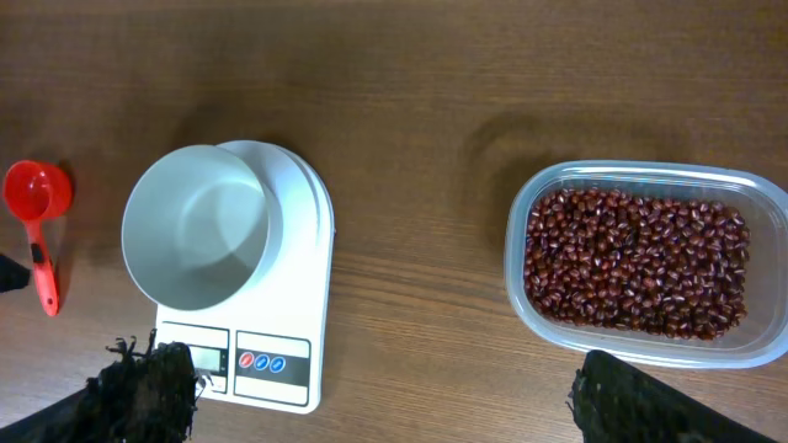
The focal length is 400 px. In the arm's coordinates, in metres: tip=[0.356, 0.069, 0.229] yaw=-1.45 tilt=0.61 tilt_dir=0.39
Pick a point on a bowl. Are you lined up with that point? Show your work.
Bowl: at (754, 343)
Where the gripper would land if it went straight down: (445, 308)
Error right in the image ≈ 0.180 m
Error up in the image ≈ -0.014 m
Image right, in the arm's axes = (cos(yaw), sin(yaw)) = (cos(-1.45), sin(-1.45)) = (0.121, -0.993)
Image up, in the arm's axes = (-sin(yaw), cos(yaw)) = (0.993, 0.121)
Move = error right · image right + error up · image up = 0.180 · (0.121, -0.993) + (-0.014) · (0.993, 0.121) = (0.008, -0.180) m
Target = tip + move = (0.356, 0.069) + (0.008, -0.180) = (0.364, -0.111) m
Distance to move = √(0.008² + (-0.180)²) = 0.180 m
Lined up (within 0.02 m)? 0.180 ≥ 0.02, so no
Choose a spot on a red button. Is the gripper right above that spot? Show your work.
Red button: at (248, 358)
Where the gripper would land if it went straight down: (445, 308)
Error right in the image ≈ -0.162 m
Error up in the image ≈ -0.044 m
Image right, in the arm's axes = (cos(yaw), sin(yaw)) = (cos(-1.45), sin(-1.45)) = (0.121, -0.993)
Image up, in the arm's axes = (-sin(yaw), cos(yaw)) = (0.993, 0.121)
Move = error right · image right + error up · image up = -0.162 · (0.121, -0.993) + (-0.044) · (0.993, 0.121) = (-0.063, 0.156) m
Target = tip + move = (0.356, 0.069) + (-0.063, 0.156) = (0.293, 0.225) m
Distance to move = √((-0.063)² + 0.156²) = 0.168 m
Lined up (within 0.02 m)? 0.168 ≥ 0.02, so no
